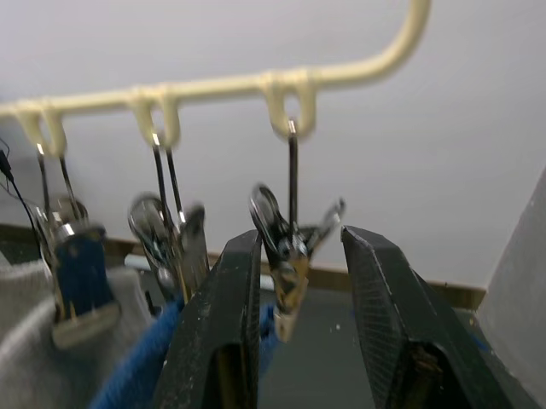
Which object lies further away from the lens, the spot at pixel (210, 325) or the spot at pixel (503, 258)?
Answer: The spot at pixel (503, 258)
Seen from the camera, which is farther off, the spot at pixel (492, 295) or the spot at pixel (205, 300)?
Answer: The spot at pixel (492, 295)
does the spot at pixel (265, 195) sit closer to the lens than the spot at pixel (190, 309) does
Answer: No
quick q: the spot at pixel (392, 308) under 100mm from the cam?
Answer: Yes
What distance separates the spot at pixel (503, 258) from the spot at pixel (265, 195)?
Answer: About 941mm
